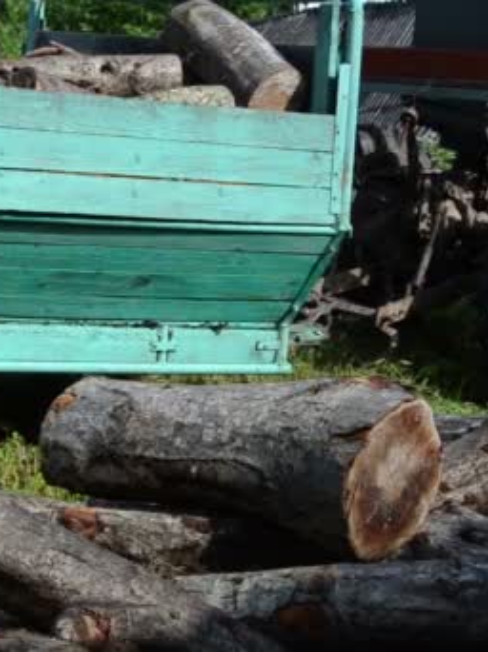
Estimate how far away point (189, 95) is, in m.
6.04
